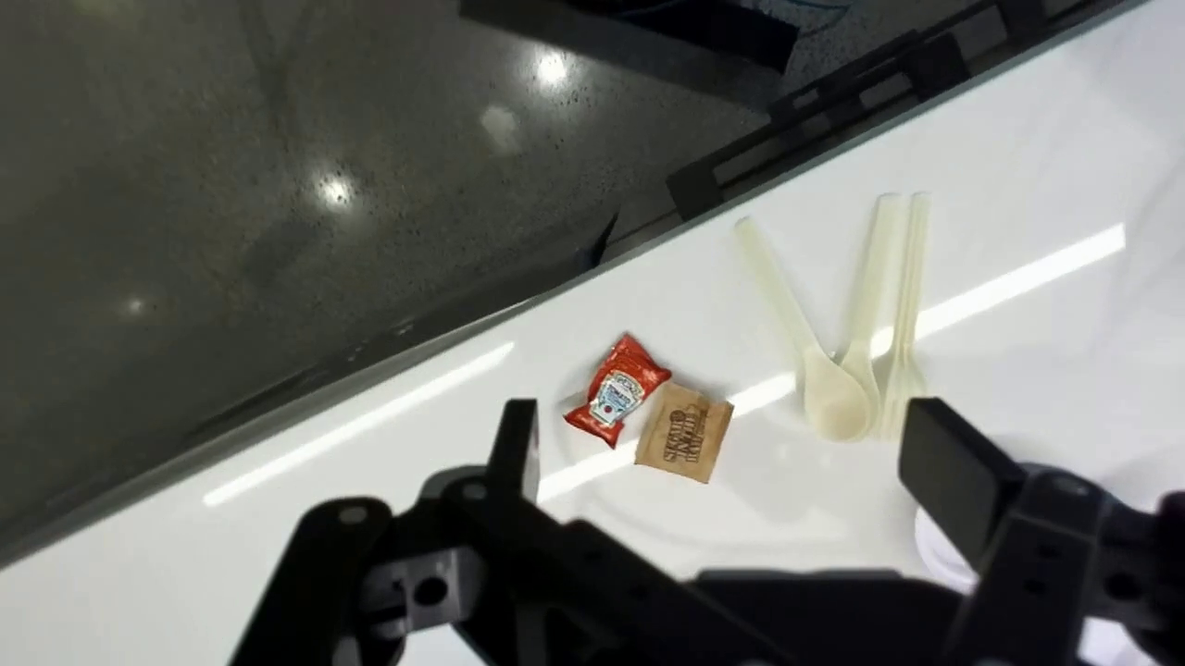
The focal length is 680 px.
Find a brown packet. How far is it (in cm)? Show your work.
Position in the image: (686, 434)
Edges: (648, 421), (719, 445)
Apparent size = sqrt((719 - 648)**2 + (445 - 421)**2) = 75 px
Real size ~ 4.7 cm
Distance = focal length * real size / apparent size = 680 * 4.7 / 75 = 42.6 cm
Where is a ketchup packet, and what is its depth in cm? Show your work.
Position in the image: (619, 393)
Edges: (584, 431), (648, 353)
Apparent size = sqrt((648 - 584)**2 + (431 - 353)**2) = 101 px
Real size ~ 6.2 cm
Distance = focal length * real size / apparent size = 680 * 6.2 / 101 = 41.7 cm
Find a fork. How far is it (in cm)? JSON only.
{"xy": [904, 369], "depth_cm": 40.0}
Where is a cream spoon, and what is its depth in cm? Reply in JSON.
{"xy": [839, 402], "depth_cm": 40.6}
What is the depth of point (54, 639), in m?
0.50
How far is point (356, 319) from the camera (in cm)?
132.5
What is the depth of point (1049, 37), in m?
0.39
